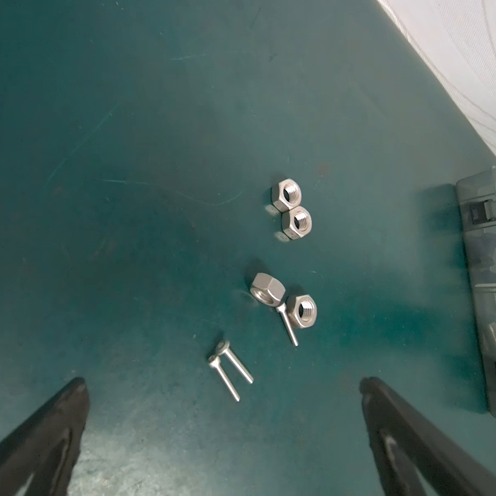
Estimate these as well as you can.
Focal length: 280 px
**Counting sideways only, which of the bigger nut @ 296,219 or the thin silver screw @ 213,360 sits farther from the left side of the frame?**
The bigger nut

**If a strip of tape covers one side edge of the picture far enough to hide the bigger nut @ 296,219 but not the thin silver screw @ 213,360, which edge is it on: right or left?**
Right

